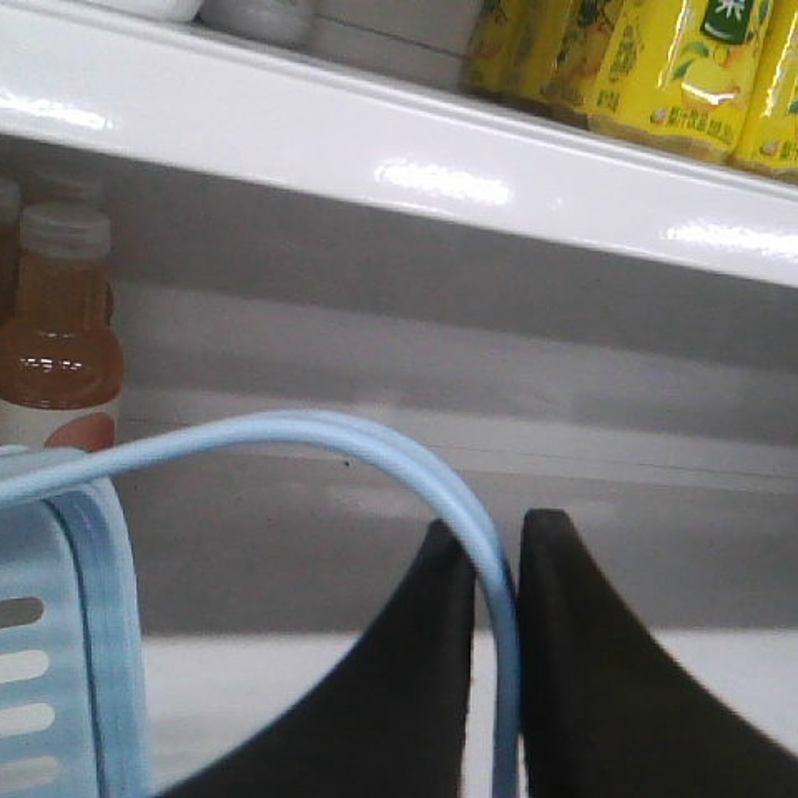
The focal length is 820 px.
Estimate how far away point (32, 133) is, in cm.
19.8
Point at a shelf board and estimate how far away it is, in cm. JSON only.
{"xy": [90, 78], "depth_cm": 20.0}
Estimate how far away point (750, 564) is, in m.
0.680
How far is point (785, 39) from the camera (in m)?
0.369
